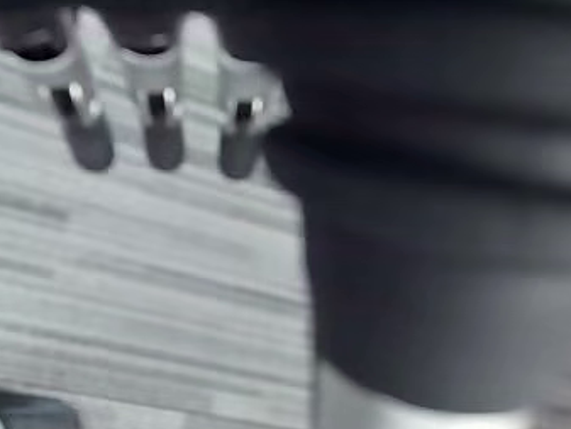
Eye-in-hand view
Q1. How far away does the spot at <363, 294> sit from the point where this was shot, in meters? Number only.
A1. 0.058

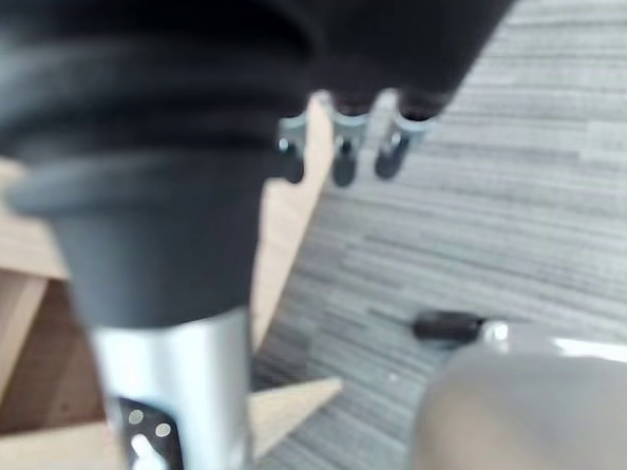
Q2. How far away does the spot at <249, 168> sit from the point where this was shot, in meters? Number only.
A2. 0.059

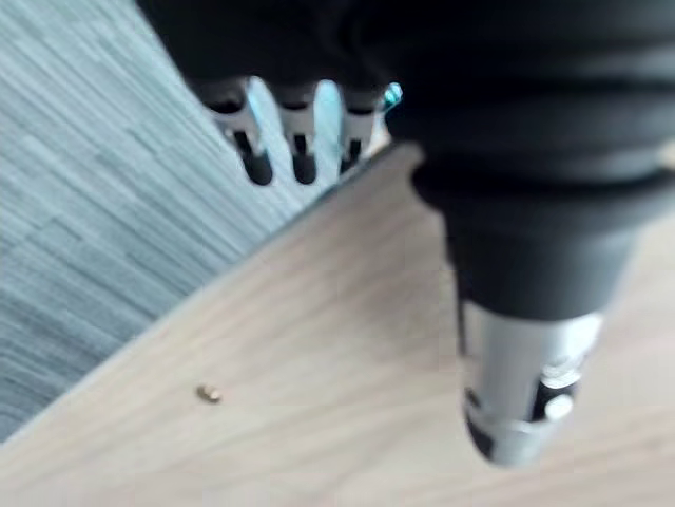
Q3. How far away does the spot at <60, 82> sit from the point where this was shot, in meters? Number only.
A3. 0.787

